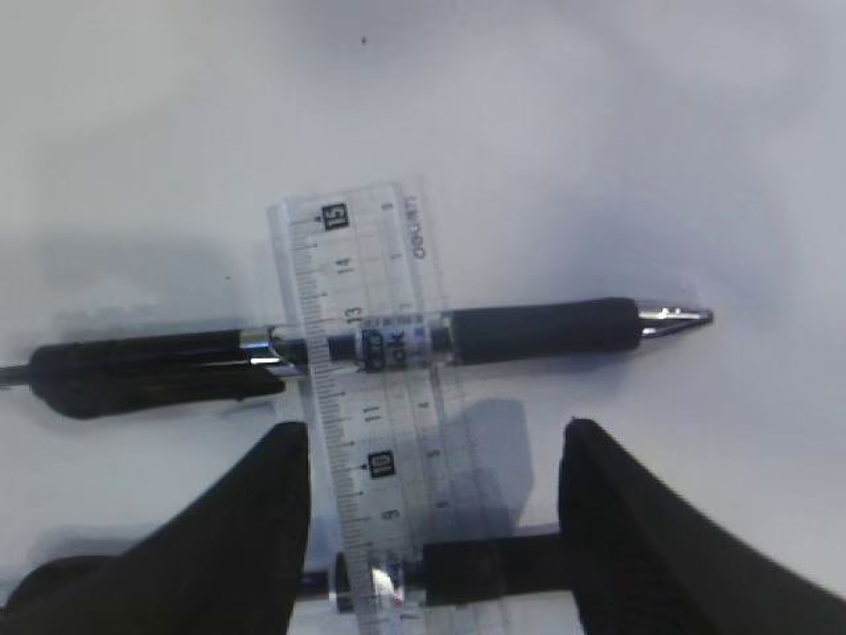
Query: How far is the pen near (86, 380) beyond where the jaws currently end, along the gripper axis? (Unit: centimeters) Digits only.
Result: 1.5
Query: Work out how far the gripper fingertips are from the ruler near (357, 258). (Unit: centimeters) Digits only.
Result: 4.3
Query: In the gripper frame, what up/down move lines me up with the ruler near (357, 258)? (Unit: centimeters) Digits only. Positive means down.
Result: -3.3
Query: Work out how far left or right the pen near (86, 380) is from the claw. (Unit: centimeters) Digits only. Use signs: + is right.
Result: -7.0
